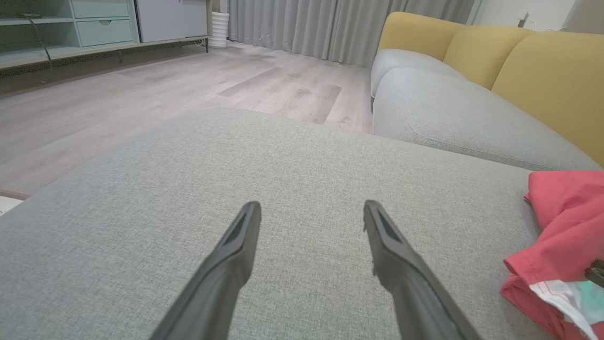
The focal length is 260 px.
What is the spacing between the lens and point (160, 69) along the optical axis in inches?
78.21

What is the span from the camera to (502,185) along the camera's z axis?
0.340 metres

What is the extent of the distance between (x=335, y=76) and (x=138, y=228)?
2685mm

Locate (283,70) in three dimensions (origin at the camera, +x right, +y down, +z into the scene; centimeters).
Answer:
(-18.0, -95.9, 257.2)

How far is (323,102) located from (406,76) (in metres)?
0.728

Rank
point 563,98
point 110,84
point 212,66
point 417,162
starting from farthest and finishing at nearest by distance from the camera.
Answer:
point 212,66 > point 110,84 > point 563,98 > point 417,162

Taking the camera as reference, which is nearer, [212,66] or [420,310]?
[420,310]

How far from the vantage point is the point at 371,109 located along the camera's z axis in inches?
73.64

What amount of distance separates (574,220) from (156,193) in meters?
0.384

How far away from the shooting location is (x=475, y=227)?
0.256 m

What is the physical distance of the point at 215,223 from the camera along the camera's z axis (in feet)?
0.752

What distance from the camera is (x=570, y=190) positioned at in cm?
23.7

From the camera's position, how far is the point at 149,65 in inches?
80.17

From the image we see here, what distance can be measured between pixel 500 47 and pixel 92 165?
1893mm

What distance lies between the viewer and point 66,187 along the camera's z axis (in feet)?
0.871

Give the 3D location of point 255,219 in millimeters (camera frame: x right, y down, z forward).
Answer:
(-17, 19, 96)

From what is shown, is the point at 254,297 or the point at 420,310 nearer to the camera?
the point at 420,310

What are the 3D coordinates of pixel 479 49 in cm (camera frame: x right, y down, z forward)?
(116.9, -79.7, 168.2)

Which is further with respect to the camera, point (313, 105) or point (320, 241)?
point (313, 105)

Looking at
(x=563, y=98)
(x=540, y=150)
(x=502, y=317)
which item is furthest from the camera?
(x=563, y=98)

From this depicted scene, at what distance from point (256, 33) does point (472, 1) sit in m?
2.637

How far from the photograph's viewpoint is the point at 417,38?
8.065ft

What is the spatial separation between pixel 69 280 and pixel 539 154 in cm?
85.3
